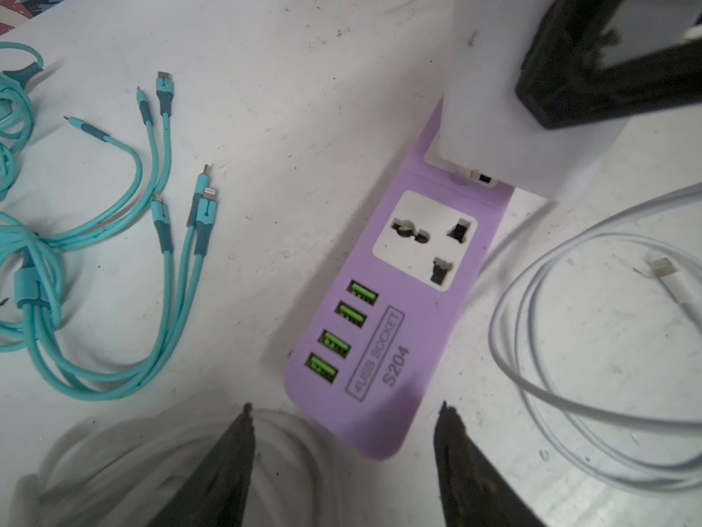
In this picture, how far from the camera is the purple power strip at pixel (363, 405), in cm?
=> 10.5 cm
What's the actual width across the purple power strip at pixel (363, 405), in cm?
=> 4.8 cm
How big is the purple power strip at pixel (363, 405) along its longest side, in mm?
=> 110 mm
